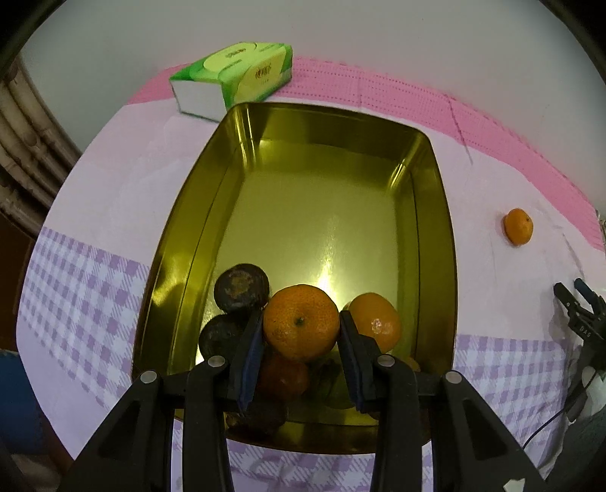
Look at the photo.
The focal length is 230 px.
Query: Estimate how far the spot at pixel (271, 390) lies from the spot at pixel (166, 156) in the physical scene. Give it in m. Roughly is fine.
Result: about 0.24 metres
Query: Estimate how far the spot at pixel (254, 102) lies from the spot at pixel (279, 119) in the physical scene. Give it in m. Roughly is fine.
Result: about 0.03 metres
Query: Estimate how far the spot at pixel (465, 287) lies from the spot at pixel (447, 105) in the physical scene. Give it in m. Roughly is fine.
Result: about 0.32 metres
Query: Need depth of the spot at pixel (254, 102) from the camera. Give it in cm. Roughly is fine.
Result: about 17 centimetres
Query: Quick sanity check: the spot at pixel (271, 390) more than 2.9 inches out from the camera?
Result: yes
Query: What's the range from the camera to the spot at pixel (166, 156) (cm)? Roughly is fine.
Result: about 21 centimetres
